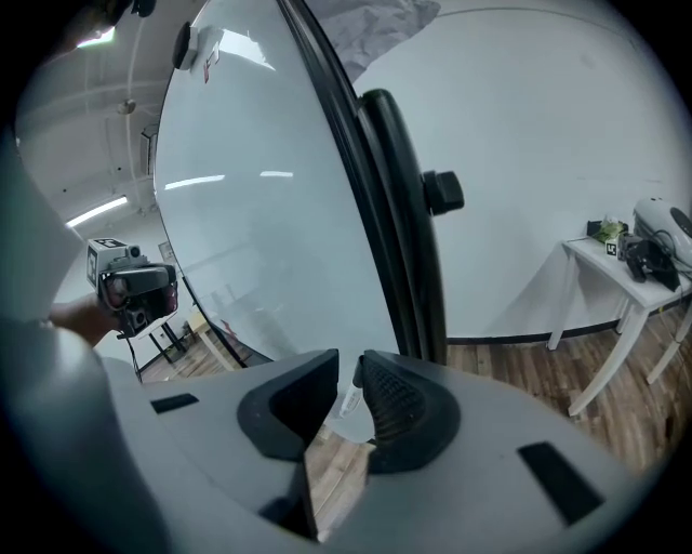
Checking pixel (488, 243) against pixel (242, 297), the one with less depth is pixel (242, 297).
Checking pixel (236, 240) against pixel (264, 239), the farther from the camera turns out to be pixel (236, 240).
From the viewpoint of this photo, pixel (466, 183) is 662 mm away.
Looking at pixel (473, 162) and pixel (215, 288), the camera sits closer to pixel (215, 288).
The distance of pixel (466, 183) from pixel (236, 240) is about 976 mm.
